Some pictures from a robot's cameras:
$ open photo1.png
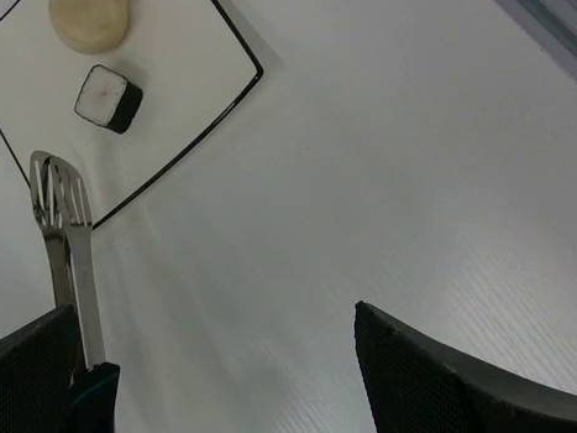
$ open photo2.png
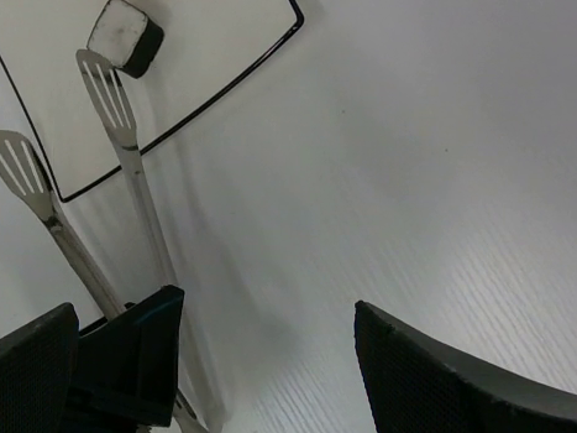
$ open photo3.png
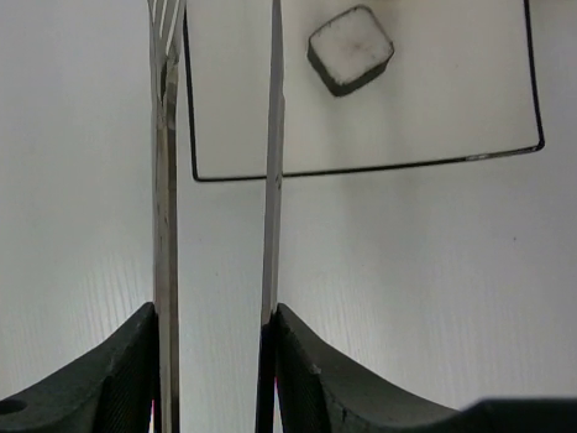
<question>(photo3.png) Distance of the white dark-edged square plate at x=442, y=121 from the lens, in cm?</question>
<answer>30.7</answer>
